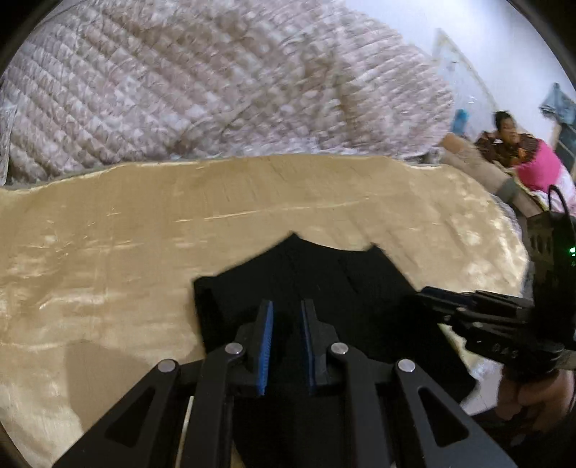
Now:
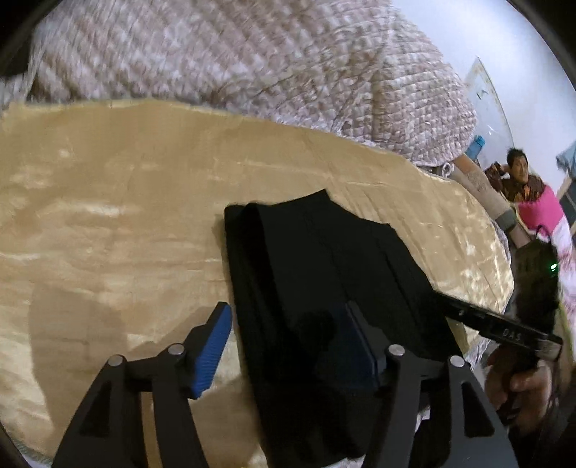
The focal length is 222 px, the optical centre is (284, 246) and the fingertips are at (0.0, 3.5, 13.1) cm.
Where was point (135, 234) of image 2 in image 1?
[120, 320]
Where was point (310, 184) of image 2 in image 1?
[285, 222]
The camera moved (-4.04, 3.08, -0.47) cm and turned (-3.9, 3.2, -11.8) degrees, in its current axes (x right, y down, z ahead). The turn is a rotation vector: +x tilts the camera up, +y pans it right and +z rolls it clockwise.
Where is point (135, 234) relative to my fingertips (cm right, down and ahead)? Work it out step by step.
Match in image 1: (120, 320)
Lens distortion: too large to triangulate
Depth by eye ~ 14.0 cm
Right of the camera ~ -11.2 cm
Down from the camera ~ -0.9 cm
From the fingertips = (right, down, depth) - fingertips = (-11.2, -0.9, 14.0) - (0.0, 3.5, 13.1) = (-11.2, -4.4, 0.9) cm
Is that point where the fingertips would close? no
